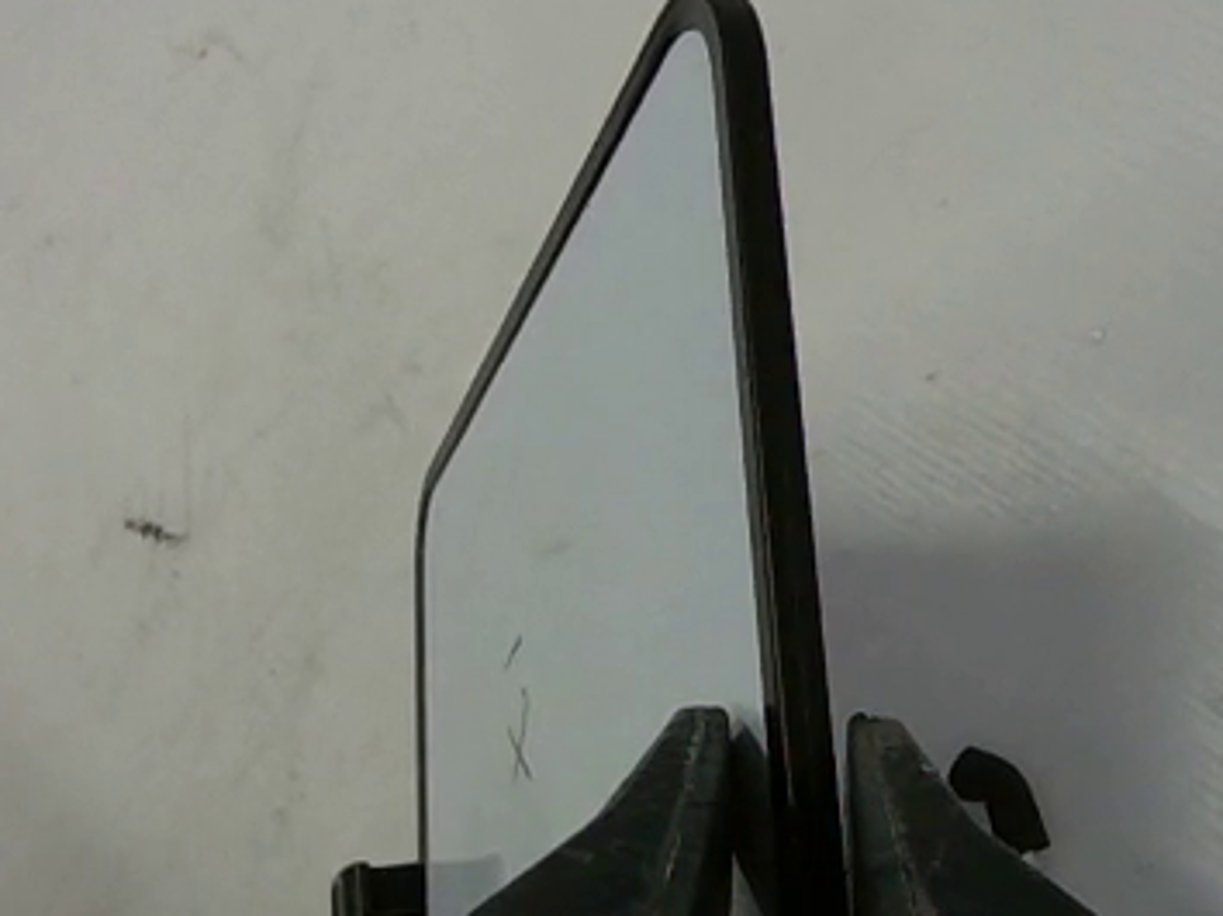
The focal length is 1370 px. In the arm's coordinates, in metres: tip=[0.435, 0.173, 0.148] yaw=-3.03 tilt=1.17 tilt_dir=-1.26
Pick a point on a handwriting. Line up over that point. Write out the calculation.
Handwriting: pixel (516, 713)
Spot straight below the gripper: (1076, 812)
Error right in the image ≈ -0.080 m
Error up in the image ≈ 0.014 m
Image right, in the arm's axes = (cos(yaw), sin(yaw)) = (cos(-3.03), sin(-3.03)) = (-0.994, -0.111)
Image up, in the arm's axes = (-sin(yaw), cos(yaw)) = (0.111, -0.994)
Move = error right × image right + error up × image up = -0.080 × (-0.994, -0.111) + 0.014 × (0.111, -0.994) = (0.081, -0.005) m
New position = tip + move = (0.435, 0.173) + (0.081, -0.005) = (0.516, 0.168) m
Length of the move = √(0.081² + (-0.005)²) = 0.081 m
Lined up before moving (within 0.02 m)? 0.081 ≥ 0.02, so no
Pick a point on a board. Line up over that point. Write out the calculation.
Board: pixel (602, 523)
Spot straight below the gripper: (1076, 812)
Error right in the image ≈ -0.038 m
Error up in the image ≈ 0.033 m
Image right, in the arm's axes = (cos(yaw), sin(yaw)) = (cos(-3.03), sin(-3.03)) = (-0.994, -0.111)
Image up, in the arm's axes = (-sin(yaw), cos(yaw)) = (0.111, -0.994)
Move = error right × image right + error up × image up = -0.038 × (-0.994, -0.111) + 0.033 × (0.111, -0.994) = (0.041, -0.029) m
New position = tip + move = (0.435, 0.173) + (0.041, -0.029) = (0.476, 0.144) m
Length of the move = √(0.041² + (-0.029)²) = 0.050 m
Lined up before moving (within 0.02 m)? 0.050 ≥ 0.02, so no
